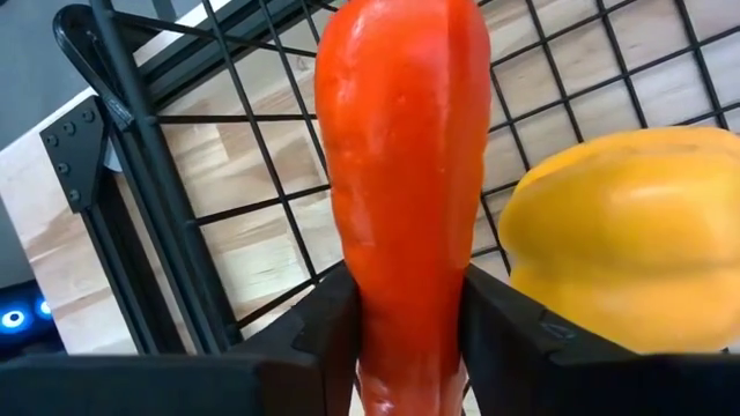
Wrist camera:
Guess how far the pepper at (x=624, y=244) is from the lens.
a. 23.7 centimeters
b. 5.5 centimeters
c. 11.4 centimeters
c
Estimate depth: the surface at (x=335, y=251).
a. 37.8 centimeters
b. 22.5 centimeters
b
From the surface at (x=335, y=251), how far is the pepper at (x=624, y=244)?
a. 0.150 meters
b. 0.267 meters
a
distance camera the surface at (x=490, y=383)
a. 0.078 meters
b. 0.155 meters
a
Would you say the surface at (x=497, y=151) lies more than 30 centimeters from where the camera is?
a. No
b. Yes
a
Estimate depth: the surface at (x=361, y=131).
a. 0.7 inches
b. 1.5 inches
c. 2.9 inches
c
